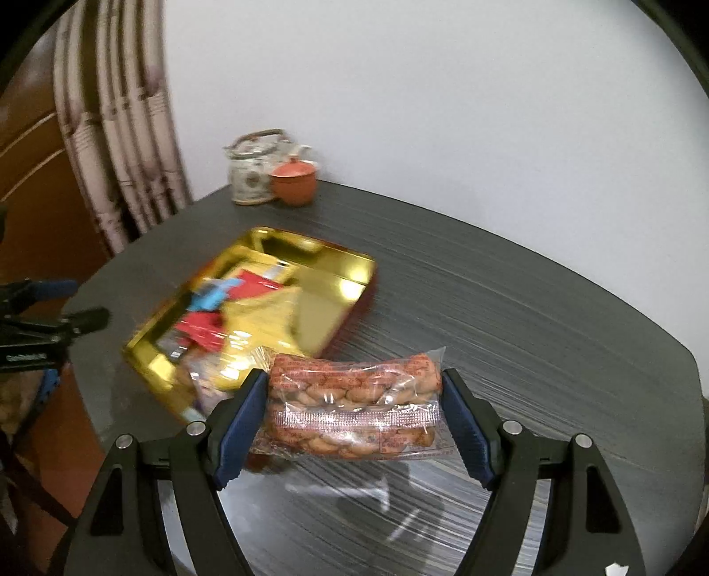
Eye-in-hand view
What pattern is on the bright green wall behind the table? The wall is plain white, not green.
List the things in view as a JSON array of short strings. ["gripper fingers", "clear packet of brown snacks", "gold-lined tray", "colourful wrapped packets", "dark table", "light patterned pot", "orange lidded pot", "curtain", "white wall", "second black gripper"]
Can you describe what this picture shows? A gripper holds a clear packet of brown snacks above a dark table, with a gold-lined tray of colourful packets and two small pots beyond it.
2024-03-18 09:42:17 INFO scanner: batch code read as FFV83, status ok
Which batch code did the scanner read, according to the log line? FFV83
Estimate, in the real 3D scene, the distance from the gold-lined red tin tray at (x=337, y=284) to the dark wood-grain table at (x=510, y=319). About 21.6 cm.
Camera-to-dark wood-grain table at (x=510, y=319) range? Estimated at 29.2 cm.
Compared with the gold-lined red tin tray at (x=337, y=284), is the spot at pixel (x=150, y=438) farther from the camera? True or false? false
